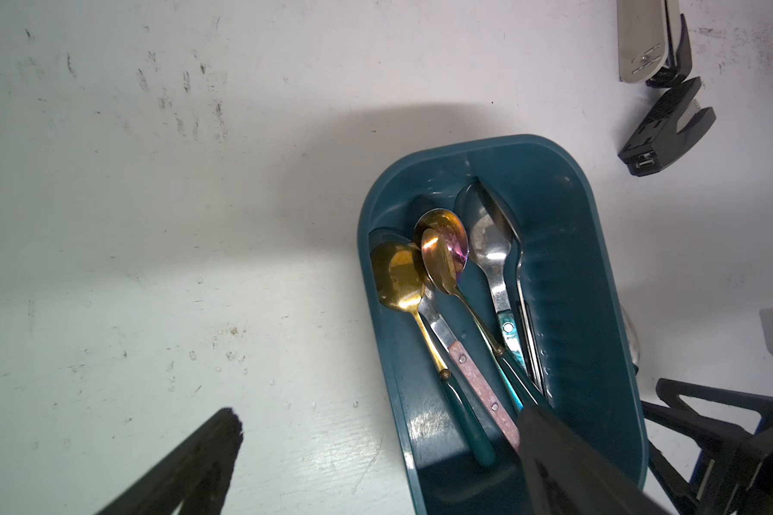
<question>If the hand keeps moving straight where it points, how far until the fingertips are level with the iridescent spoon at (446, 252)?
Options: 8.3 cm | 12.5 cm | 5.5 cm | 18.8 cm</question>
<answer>12.5 cm</answer>
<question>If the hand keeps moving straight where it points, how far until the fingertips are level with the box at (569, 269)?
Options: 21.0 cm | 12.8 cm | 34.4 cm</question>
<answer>12.8 cm</answer>
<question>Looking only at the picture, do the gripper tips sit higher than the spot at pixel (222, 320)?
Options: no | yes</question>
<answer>no</answer>
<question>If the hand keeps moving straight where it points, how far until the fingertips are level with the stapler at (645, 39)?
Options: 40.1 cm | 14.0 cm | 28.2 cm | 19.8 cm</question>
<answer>28.2 cm</answer>
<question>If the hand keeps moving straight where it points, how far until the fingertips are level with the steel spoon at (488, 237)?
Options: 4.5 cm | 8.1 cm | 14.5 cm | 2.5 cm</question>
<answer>14.5 cm</answer>
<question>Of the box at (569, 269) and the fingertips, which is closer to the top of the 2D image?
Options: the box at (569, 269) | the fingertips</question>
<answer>the box at (569, 269)</answer>
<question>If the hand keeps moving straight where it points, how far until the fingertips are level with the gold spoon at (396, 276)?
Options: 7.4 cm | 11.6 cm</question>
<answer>11.6 cm</answer>
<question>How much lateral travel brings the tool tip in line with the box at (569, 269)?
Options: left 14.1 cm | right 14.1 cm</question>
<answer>right 14.1 cm</answer>
